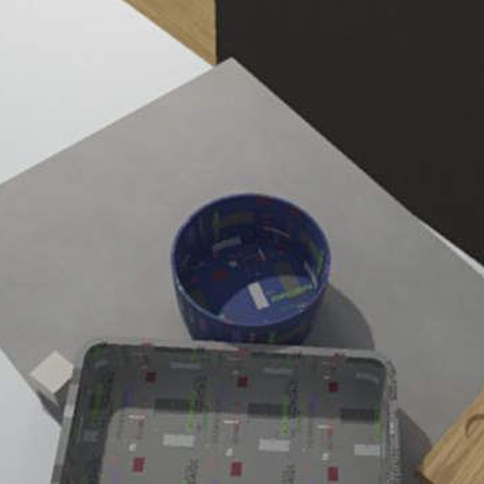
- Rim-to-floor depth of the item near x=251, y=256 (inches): 2.8
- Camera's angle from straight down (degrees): 35
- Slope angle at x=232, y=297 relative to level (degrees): 0
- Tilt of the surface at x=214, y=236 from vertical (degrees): 3
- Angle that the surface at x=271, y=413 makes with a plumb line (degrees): 90
